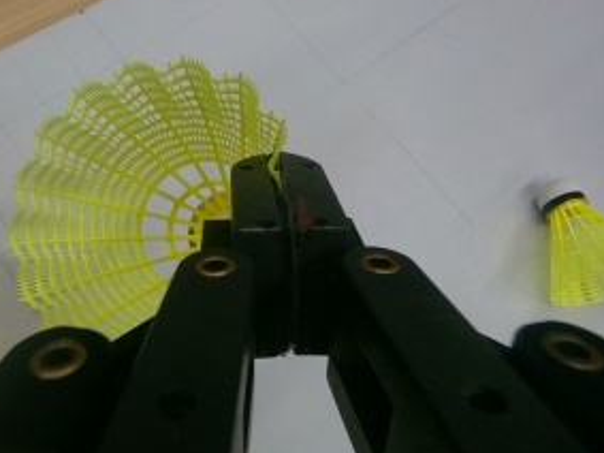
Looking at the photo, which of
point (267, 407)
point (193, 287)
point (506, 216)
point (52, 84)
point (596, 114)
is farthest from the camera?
point (596, 114)

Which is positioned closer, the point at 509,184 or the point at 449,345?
the point at 449,345

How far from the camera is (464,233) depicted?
32.6 cm

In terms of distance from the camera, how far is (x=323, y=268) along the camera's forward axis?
9.1cm

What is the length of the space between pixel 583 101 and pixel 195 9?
30.7 centimetres

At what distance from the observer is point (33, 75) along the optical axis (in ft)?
0.945

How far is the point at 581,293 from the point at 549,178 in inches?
3.33

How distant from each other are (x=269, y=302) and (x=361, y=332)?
2.2 cm

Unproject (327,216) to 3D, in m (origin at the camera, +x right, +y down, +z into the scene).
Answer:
(0.005, -0.002, 0.095)

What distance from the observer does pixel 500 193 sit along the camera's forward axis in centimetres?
34.2

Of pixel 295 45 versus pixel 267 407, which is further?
pixel 295 45

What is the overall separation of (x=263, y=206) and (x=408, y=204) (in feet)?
0.781

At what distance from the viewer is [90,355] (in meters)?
0.060

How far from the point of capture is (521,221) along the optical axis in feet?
1.113

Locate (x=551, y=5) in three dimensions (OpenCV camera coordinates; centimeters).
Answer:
(20.7, -18.5, 41.1)

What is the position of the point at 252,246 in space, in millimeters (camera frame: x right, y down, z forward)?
(-10, 4, 89)

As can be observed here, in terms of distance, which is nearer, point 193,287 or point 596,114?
point 193,287

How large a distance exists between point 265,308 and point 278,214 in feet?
0.064

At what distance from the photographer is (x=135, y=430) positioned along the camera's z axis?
4.8cm

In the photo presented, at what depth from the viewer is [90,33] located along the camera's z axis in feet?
1.007

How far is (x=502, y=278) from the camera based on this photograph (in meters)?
0.322

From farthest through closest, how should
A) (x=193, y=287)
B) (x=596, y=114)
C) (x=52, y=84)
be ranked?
1. (x=596, y=114)
2. (x=52, y=84)
3. (x=193, y=287)
